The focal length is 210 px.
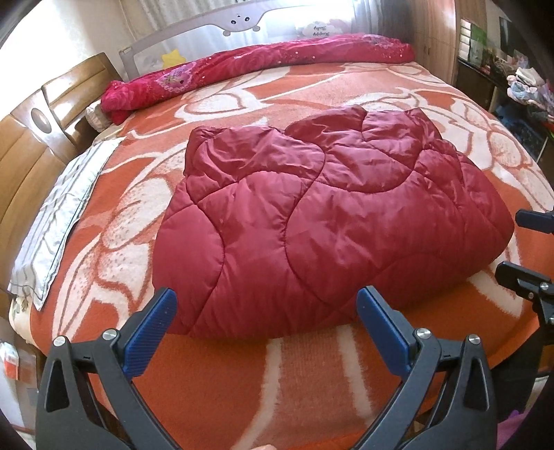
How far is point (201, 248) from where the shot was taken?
203mm

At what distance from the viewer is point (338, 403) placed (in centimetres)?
16.2

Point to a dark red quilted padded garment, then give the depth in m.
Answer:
[322, 221], 0.188 m

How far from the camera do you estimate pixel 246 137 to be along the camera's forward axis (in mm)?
294

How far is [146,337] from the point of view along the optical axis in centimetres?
7.2

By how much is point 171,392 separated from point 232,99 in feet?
2.632

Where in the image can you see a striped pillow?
(59, 225)

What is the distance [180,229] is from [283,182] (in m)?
0.124

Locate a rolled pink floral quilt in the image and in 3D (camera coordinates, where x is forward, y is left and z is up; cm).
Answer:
[249,69], at (81.0, 7.9, 74.3)

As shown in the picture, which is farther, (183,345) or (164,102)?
(164,102)

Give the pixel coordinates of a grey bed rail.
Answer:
[238,24]

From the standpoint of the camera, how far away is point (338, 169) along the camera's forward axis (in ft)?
0.739

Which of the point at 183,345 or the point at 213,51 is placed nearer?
the point at 183,345

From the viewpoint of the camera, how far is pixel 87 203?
50.0 centimetres

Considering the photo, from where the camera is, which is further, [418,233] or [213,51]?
[213,51]

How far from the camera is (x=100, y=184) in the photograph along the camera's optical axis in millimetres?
533

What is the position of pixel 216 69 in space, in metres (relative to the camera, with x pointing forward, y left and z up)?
(0.795, 0.236, 0.750)

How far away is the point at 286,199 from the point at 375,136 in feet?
0.558

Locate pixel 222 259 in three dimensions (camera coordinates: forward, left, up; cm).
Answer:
(19.4, 4.0, -3.0)

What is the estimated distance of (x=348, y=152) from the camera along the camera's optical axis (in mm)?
236

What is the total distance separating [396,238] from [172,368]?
29.2cm
